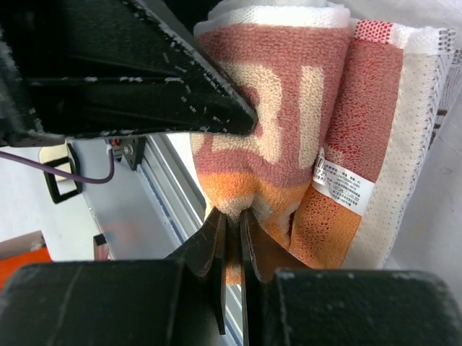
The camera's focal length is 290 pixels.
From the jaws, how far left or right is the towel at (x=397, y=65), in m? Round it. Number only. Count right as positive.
+0.06

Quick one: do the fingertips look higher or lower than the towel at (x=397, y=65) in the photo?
lower

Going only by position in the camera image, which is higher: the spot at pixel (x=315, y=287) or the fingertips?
the fingertips

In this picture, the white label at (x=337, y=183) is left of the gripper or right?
right

